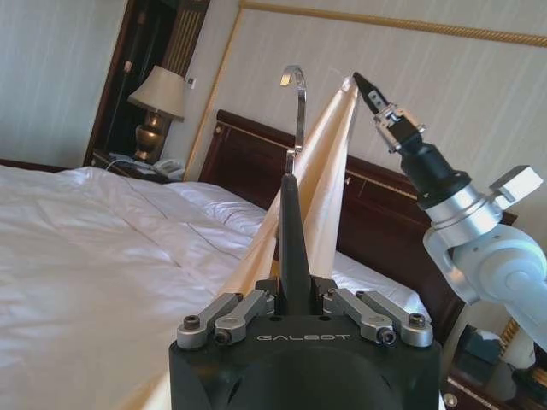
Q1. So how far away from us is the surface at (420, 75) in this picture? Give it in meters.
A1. 1.82

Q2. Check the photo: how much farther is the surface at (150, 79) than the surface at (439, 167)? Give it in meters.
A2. 2.11

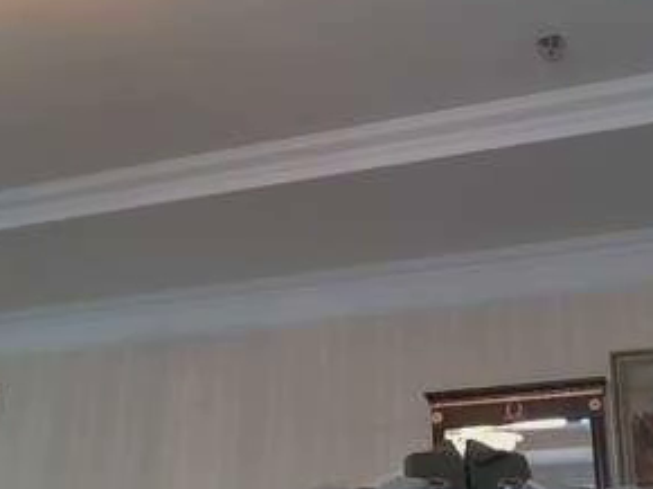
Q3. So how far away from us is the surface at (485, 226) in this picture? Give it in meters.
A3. 3.58

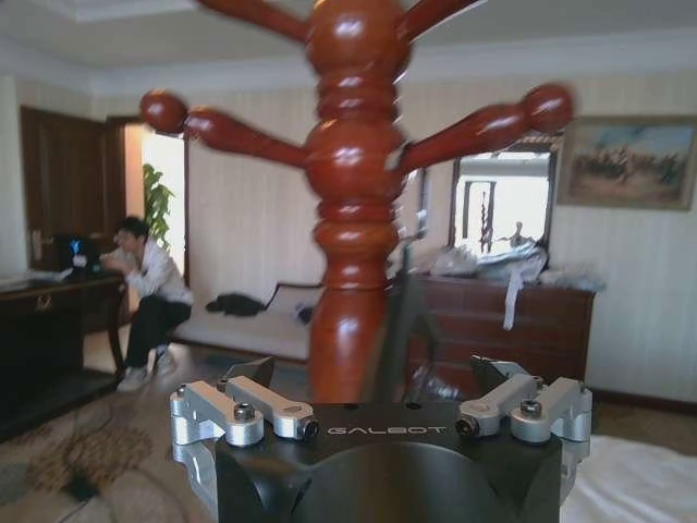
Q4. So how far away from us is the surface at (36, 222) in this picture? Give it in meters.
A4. 3.62

